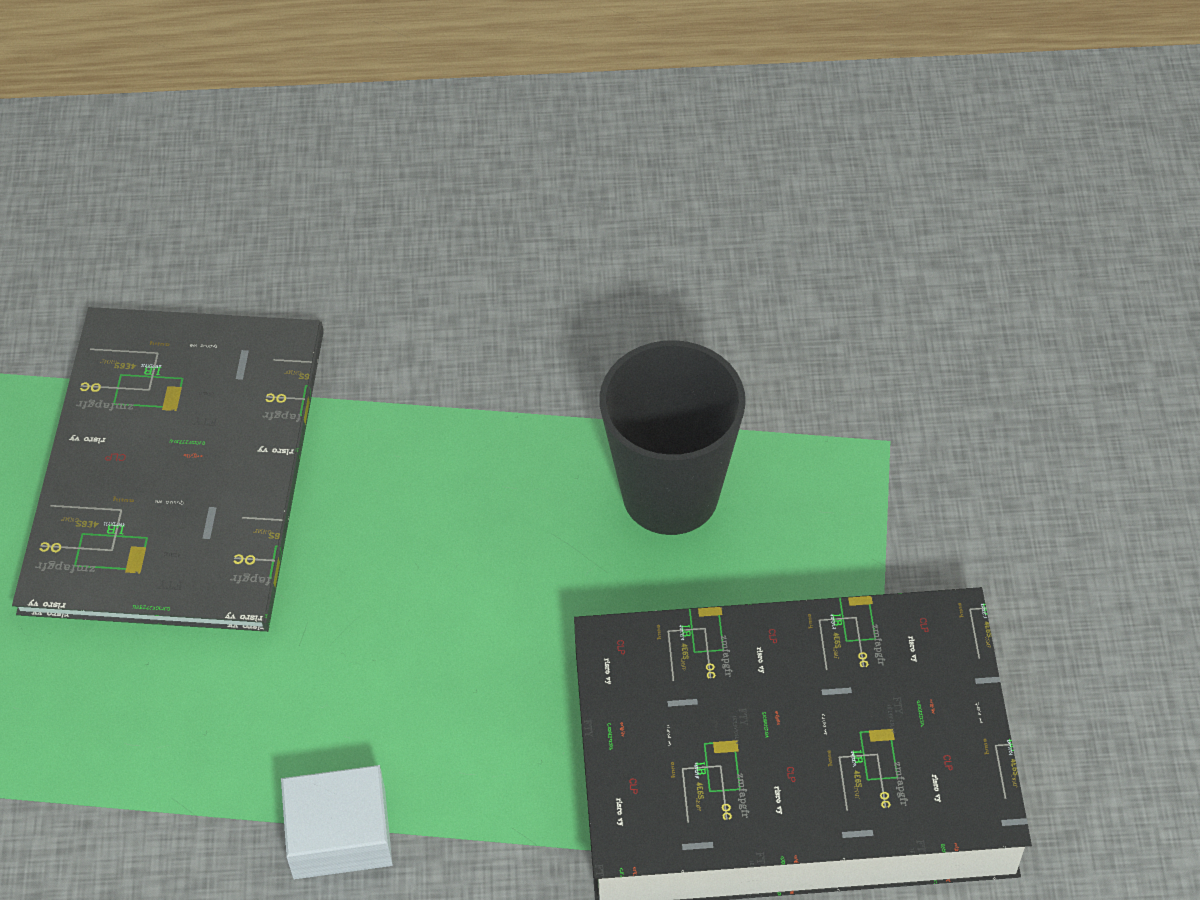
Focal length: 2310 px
need distance the block located at (336,822) to the book located at (172,470)
[meters] 0.211
From this vantage point, how far off is the book located at (172,470)? [meters] 1.096
Checking: how far is the cup located at (671,419) from my camera right now? [meters] 1.084
Let me know the depth of the block located at (336,822). [meters] 0.976
Range to the spot at pixel (585,669)? [meters] 1.006
Could you check which is nearer to the camera, the spot at pixel (569,744) or the spot at pixel (713,131)? spot at pixel (569,744)
